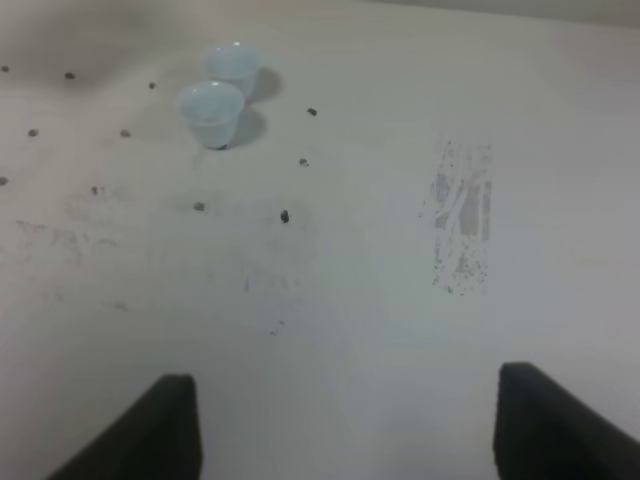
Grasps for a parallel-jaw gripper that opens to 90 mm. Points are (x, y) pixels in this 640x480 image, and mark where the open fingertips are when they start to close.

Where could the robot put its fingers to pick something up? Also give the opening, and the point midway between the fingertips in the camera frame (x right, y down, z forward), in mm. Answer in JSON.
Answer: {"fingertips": [[169, 131], [257, 118]], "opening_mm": 87, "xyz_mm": [-106, -98, 499]}

